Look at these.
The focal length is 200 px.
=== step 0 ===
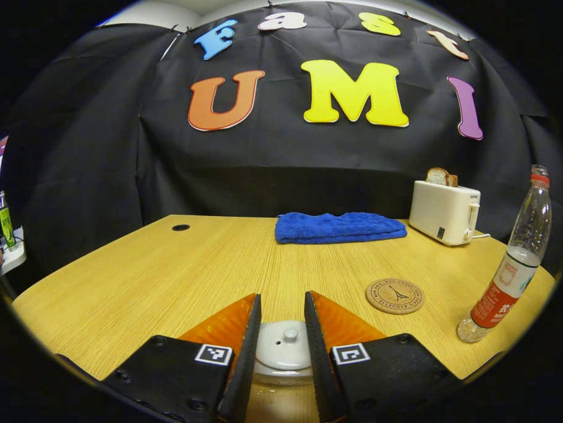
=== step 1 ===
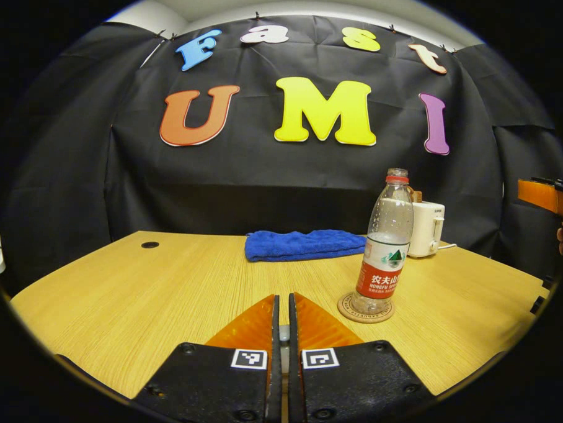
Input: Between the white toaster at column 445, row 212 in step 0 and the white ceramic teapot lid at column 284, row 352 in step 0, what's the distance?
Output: I'd say 46.3 cm.
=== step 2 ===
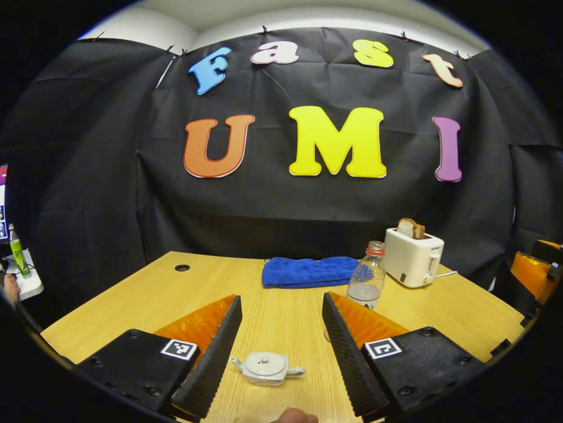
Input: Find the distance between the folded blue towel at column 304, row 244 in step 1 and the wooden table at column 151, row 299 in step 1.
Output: Estimated: 36.0 cm.
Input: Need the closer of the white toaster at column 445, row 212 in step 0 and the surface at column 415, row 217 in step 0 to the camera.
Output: The closer one is the white toaster at column 445, row 212 in step 0.
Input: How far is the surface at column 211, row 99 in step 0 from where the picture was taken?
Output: Looks like 58.1 cm.
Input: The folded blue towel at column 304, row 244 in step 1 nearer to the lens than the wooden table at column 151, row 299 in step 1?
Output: No
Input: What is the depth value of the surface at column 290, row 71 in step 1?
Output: Roughly 55.8 cm.
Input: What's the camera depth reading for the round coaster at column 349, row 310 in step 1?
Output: Somewhere near 23.1 cm.
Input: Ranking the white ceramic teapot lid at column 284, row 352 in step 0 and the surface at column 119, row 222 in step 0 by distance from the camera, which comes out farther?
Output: I'd go with the surface at column 119, row 222 in step 0.
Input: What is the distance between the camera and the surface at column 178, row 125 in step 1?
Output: Roughly 57.4 cm.
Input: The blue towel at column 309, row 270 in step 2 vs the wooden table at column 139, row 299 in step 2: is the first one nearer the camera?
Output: No
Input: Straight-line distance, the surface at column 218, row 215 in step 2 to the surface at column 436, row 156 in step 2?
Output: Approximately 84.3 cm.
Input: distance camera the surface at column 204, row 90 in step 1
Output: I'd estimate 57.5 cm.
